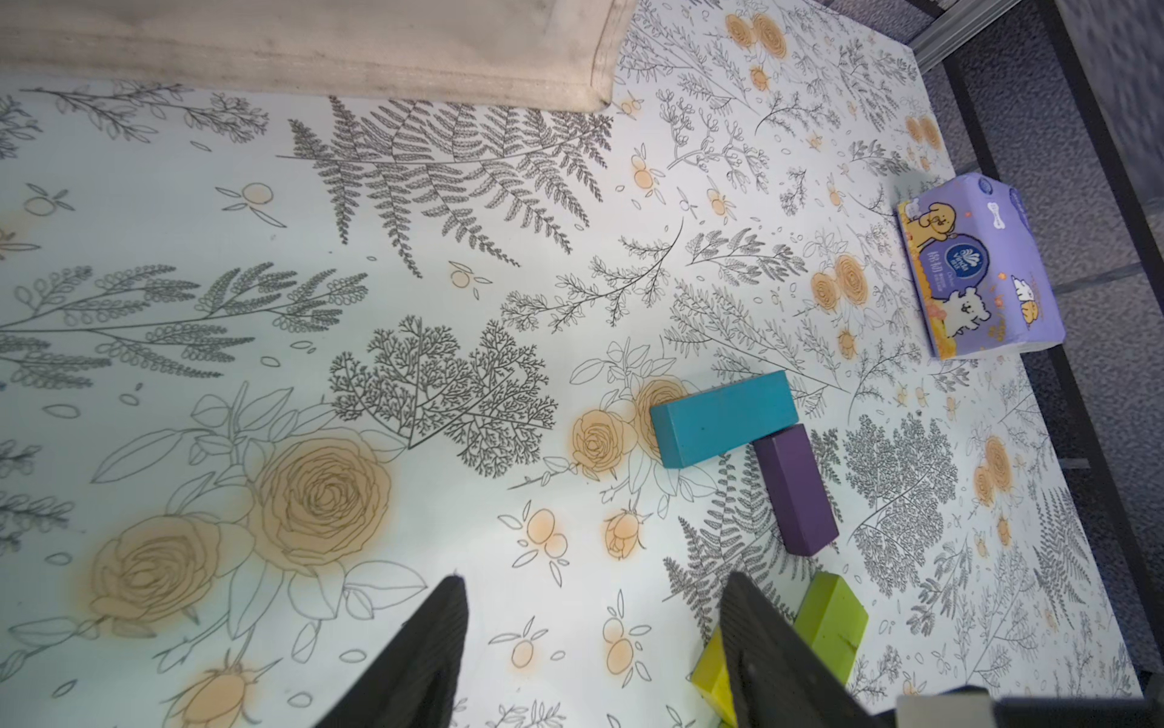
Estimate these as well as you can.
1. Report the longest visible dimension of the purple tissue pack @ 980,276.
About 13 centimetres
